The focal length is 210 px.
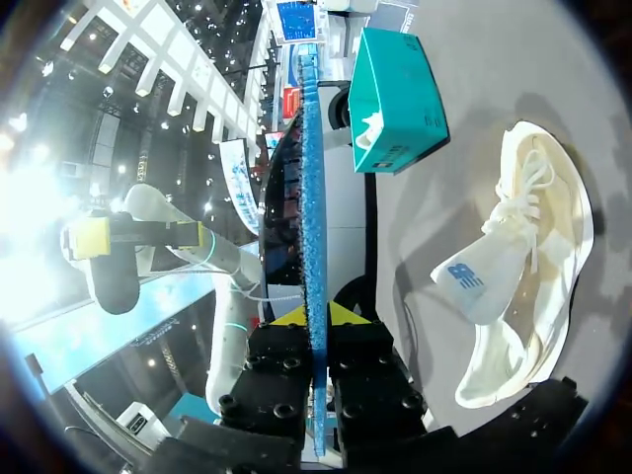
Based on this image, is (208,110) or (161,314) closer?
(161,314)

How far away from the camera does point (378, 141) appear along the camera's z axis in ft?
1.261

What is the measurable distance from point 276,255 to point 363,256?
3.931 ft

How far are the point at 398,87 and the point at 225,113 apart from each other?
8.173m

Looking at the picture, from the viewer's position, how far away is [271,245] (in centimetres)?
282.2

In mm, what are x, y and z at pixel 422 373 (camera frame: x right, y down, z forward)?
(263, 379, 396)

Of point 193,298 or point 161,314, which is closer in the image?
point 161,314

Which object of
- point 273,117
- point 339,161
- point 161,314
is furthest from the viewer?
point 273,117

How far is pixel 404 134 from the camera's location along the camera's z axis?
34.3 cm

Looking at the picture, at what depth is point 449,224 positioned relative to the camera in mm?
357

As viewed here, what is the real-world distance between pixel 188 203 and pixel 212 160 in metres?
1.799

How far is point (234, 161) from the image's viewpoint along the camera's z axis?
20.202 feet

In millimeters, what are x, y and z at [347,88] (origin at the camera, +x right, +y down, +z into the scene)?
(402, -2099, 2648)

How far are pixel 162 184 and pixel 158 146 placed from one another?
1.084 meters

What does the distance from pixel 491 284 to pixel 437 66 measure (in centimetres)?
43.2

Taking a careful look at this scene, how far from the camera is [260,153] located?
6464 millimetres

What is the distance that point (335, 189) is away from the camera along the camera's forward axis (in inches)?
103.79

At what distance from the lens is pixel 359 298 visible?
103.68 inches

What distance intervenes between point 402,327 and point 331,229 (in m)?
2.087

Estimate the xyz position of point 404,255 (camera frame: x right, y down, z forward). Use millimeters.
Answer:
(262, 87, 614)

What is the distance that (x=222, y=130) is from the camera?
257.11 inches

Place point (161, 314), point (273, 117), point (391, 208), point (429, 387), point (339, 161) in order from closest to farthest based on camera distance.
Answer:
point (429, 387) → point (391, 208) → point (339, 161) → point (161, 314) → point (273, 117)
